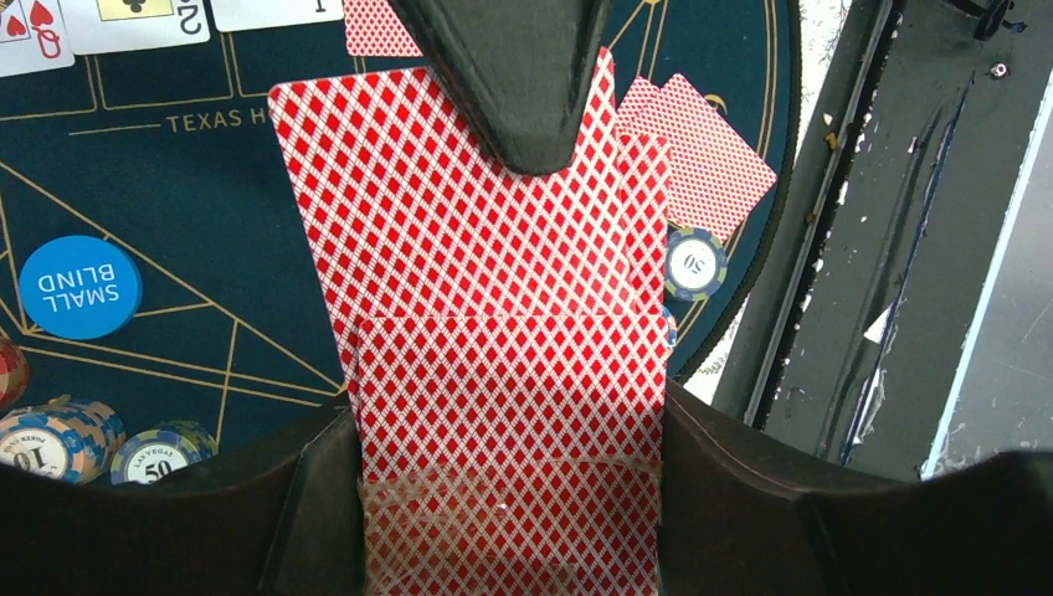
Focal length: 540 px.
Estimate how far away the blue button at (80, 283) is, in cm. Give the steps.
Real size: about 5.0 cm
Edge pixels: (80, 236), (80, 339)
Size in the image = 339 - 236 = 103 px
Distance = focal length * real size / size in the image = 540 * 5.0 / 103 = 26.2 cm
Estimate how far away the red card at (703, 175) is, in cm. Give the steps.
Real size: about 8.7 cm
Edge pixels: (641, 113), (745, 216)
Size in the image = sqrt((745 - 641)^2 + (216 - 113)^2) = 146 px
Distance = focal length * real size / size in the image = 540 * 8.7 / 146 = 32.2 cm
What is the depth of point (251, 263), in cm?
27.2
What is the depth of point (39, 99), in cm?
25.4
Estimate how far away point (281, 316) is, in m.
0.275
